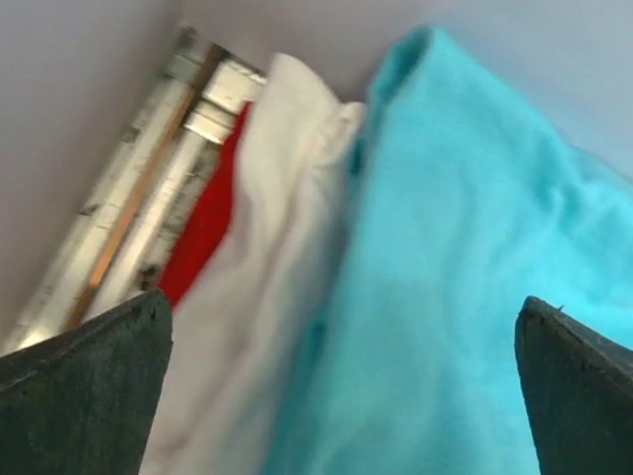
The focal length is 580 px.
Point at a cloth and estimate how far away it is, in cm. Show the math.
Location: (248, 307)
Opposite edges: (185, 297), (300, 338)
Apparent size = sqrt((300 - 185)**2 + (338 - 297)**2) = 122 px
Real size ~ 4.3 cm
Distance from the camera = focal length * real size / apparent size = 580 * 4.3 / 122 = 20.4 cm
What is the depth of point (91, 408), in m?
0.105
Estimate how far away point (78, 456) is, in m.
0.100
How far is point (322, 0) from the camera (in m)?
0.231
